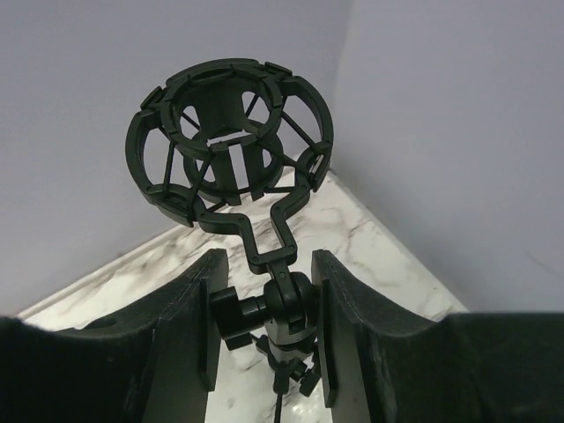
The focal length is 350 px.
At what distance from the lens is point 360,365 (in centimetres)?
6.7

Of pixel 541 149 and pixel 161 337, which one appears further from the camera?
pixel 541 149

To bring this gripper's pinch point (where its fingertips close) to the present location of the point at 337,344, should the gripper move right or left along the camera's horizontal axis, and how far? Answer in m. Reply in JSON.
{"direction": "right", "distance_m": 0.021}

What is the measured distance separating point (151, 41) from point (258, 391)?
27.9 centimetres

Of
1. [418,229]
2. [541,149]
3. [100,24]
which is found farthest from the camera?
[418,229]

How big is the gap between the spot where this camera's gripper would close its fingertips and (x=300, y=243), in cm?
22.0

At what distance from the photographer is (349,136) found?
1.341 ft

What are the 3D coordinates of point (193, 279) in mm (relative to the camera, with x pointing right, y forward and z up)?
(-28, 107, -21)

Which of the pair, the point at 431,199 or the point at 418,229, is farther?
the point at 418,229

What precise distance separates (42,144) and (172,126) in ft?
0.47

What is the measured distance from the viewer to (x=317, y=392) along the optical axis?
0.961ft

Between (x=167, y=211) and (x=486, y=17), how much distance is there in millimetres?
241

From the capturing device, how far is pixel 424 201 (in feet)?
1.18

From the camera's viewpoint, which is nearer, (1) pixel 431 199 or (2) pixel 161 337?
(2) pixel 161 337

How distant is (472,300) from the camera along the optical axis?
0.35 m

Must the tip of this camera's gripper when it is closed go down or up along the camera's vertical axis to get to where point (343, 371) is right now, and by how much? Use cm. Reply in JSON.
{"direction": "down", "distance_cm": 2.1}

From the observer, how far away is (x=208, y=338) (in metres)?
0.12

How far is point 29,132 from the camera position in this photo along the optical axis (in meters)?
0.22

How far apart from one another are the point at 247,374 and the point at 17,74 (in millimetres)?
269

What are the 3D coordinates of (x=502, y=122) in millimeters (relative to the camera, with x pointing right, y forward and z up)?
(162, 254, 67)

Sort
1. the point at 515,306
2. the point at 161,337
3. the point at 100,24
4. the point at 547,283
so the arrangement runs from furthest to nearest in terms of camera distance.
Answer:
the point at 515,306 → the point at 547,283 → the point at 100,24 → the point at 161,337

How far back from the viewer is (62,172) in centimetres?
25.1

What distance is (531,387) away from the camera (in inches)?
1.16

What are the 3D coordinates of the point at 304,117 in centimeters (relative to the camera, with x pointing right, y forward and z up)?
(2.1, 36.9, 10.2)

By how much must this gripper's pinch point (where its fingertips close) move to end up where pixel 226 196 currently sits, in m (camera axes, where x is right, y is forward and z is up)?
(-0.019, 0.000, 0.027)

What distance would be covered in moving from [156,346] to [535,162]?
0.28 m

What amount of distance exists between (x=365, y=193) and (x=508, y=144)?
0.17 m
